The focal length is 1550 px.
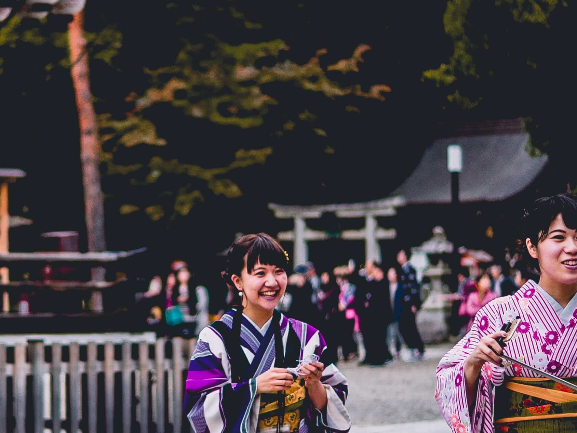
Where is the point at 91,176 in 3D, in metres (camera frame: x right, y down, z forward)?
(-3.54, -0.72, 27.59)

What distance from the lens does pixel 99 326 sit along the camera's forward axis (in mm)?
13293

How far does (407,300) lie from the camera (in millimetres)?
25308

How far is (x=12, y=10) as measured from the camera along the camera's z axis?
12.8m

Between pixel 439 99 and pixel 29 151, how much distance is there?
9747 millimetres

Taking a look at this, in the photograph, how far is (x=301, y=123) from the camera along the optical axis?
29829mm

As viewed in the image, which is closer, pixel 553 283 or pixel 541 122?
pixel 553 283

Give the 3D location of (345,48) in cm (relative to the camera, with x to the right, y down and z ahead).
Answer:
(118, -351, 3264)

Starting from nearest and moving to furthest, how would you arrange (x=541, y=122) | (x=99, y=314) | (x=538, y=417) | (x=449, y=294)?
1. (x=538, y=417)
2. (x=99, y=314)
3. (x=541, y=122)
4. (x=449, y=294)

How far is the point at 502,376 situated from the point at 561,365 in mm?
172

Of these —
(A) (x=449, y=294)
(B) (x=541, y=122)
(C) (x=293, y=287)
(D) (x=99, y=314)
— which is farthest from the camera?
(A) (x=449, y=294)

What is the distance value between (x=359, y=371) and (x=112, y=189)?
807 centimetres

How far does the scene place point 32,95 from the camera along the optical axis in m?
30.0

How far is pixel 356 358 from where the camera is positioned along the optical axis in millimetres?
26676

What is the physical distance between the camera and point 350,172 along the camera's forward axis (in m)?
34.4

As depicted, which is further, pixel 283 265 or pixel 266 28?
pixel 266 28

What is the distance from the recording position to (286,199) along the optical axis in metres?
34.0

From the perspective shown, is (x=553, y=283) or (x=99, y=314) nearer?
(x=553, y=283)

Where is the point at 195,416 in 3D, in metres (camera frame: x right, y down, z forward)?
(-0.29, 0.62, 4.83)

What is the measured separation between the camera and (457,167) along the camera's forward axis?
88.5 ft

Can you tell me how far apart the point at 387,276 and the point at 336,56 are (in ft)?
21.3

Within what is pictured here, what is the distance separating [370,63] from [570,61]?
904 cm

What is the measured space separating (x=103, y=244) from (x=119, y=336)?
1505cm
